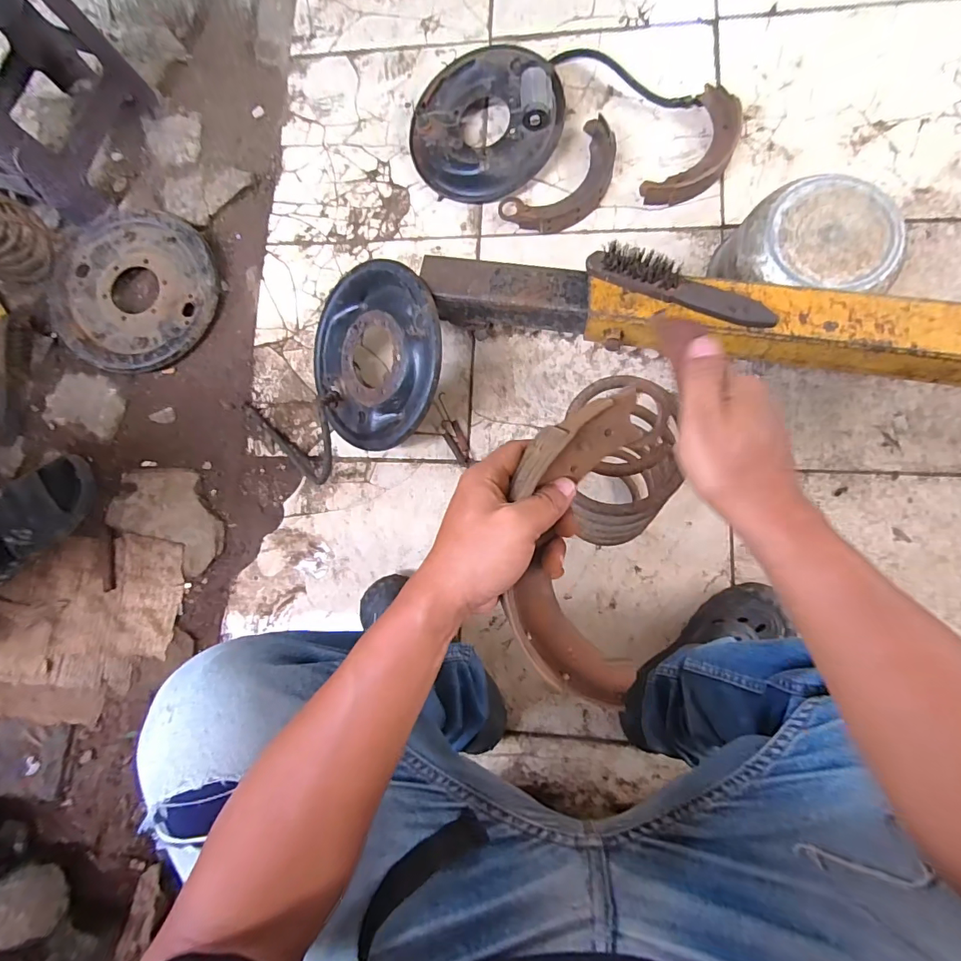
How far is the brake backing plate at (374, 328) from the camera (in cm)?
70.5
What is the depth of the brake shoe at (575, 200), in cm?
78.7
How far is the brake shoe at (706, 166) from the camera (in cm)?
76.7
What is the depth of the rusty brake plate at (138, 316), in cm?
85.9
